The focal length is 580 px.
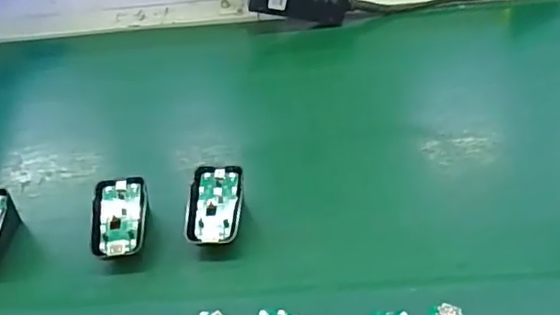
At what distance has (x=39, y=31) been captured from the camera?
0.781 m

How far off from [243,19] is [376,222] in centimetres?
30.6

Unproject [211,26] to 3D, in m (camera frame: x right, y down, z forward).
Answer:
(-0.087, -0.168, 0.748)

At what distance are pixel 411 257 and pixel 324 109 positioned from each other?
0.214 metres

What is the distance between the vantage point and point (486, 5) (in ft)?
2.291

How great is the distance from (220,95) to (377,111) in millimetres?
204

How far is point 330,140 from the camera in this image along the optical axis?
74.2cm

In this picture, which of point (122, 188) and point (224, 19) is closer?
point (122, 188)

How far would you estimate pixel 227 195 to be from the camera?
49.1 centimetres

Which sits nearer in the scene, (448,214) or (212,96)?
(448,214)

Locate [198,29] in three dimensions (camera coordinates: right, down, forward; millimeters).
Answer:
(-103, -163, 751)

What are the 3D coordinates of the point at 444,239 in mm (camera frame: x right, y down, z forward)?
(198, 99, 689)

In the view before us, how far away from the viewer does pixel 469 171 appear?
2.233 feet

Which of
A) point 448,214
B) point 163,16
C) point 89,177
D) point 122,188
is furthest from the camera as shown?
point 163,16

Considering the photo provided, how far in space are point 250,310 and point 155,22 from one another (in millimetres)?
455

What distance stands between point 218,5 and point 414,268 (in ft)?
1.363

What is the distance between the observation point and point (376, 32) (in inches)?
28.18

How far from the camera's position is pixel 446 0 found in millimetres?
704

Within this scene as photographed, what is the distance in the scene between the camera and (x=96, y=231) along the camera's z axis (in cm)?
48.5

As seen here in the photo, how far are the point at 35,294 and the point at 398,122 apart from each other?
44.9 centimetres

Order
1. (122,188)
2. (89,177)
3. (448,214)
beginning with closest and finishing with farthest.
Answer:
1. (122,188)
2. (89,177)
3. (448,214)

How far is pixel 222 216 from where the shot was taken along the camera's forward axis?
48.2cm

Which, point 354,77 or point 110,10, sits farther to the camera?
point 110,10
